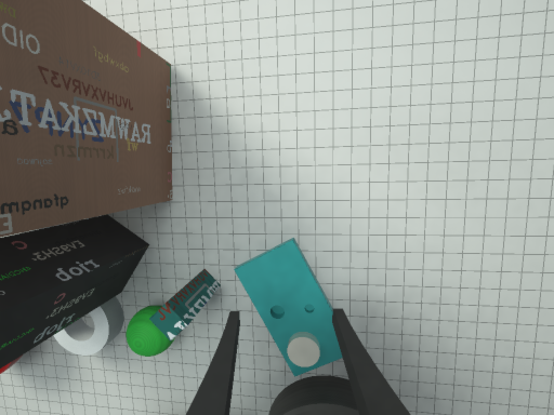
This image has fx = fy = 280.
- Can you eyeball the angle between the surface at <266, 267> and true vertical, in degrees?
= 90
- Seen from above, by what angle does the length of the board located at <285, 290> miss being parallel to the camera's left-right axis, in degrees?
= 61
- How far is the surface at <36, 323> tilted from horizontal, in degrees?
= 90
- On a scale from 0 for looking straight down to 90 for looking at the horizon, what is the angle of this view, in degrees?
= 11
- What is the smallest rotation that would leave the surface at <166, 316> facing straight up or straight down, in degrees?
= 1
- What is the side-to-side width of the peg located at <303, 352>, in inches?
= 1
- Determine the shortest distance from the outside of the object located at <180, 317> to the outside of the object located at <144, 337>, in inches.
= 1
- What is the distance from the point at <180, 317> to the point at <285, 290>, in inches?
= 3
